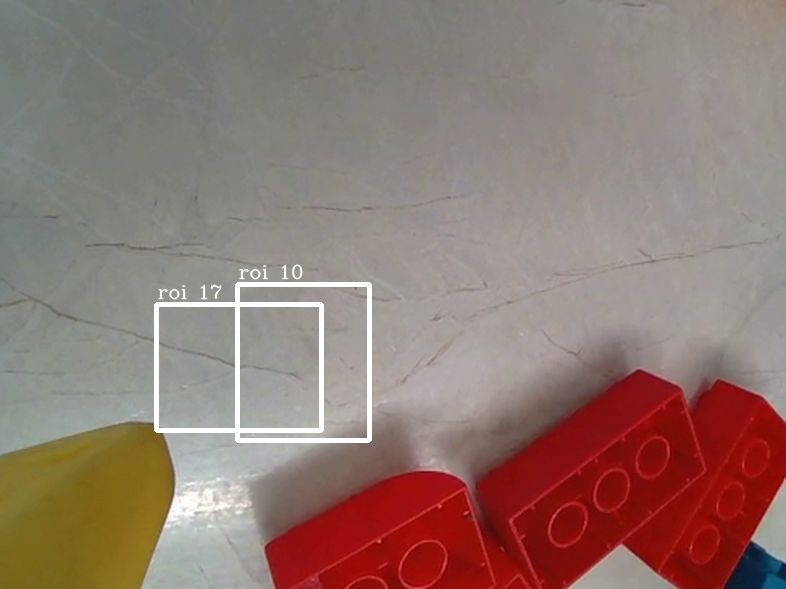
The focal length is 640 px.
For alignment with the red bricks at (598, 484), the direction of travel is right.
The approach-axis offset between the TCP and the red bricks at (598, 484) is two inches.
